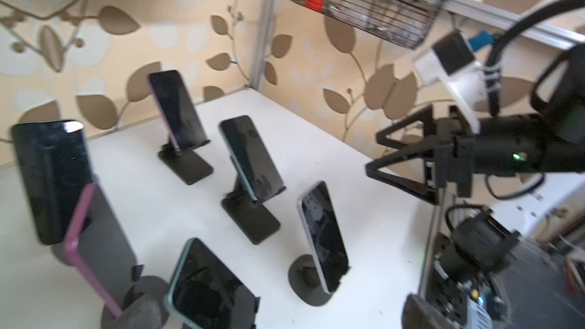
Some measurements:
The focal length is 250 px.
Prompt: How far forward is the purple-edged phone at pixel (98, 251), measured from the fingertips along where the gripper points?
Response: 11.3 centimeters

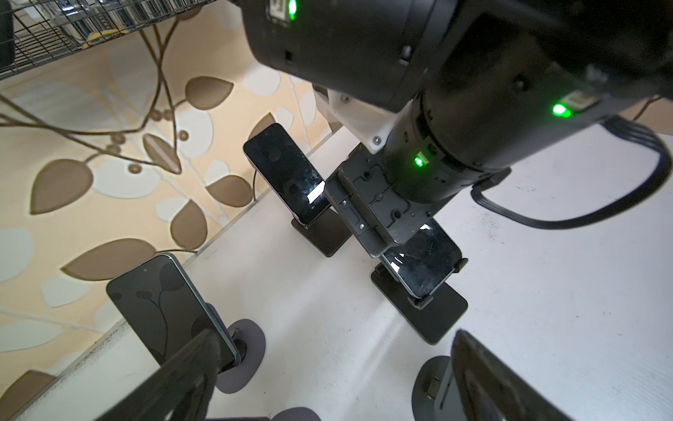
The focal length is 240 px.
Prompt: How far forward is the black phone stand at pixel (246, 334), measured from the fingertips along where the gripper points?
Response: 17.5 centimeters

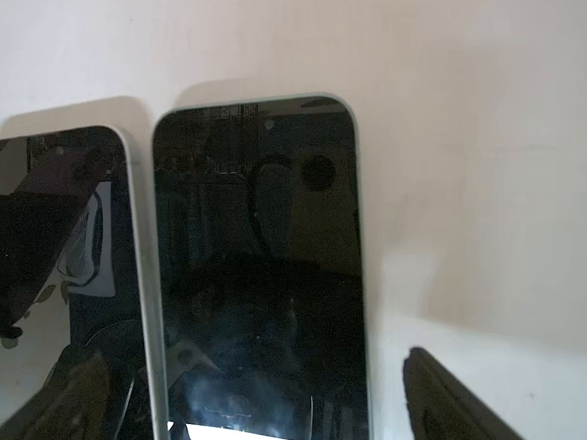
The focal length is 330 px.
Prompt: How far forward is the phone at pixel (254, 165), measured from the fingertips along where the gripper points?
Response: 3.9 centimeters

